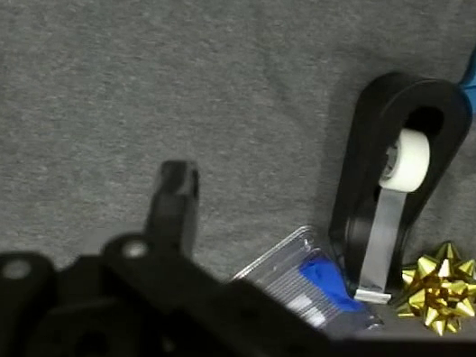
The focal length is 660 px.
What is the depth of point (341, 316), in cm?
53.0
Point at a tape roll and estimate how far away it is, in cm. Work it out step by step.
Pixel: (406, 169)
Edges: (398, 191), (417, 132)
Size in pixels = sqrt((417 - 398)^2 + (191 - 132)^2) = 62 px
Real size: about 4.2 cm
Depth = focal length * real size / size in pixels = 660 * 4.2 / 62 = 44.7 cm
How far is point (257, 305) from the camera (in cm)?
9.3
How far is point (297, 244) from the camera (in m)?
0.51
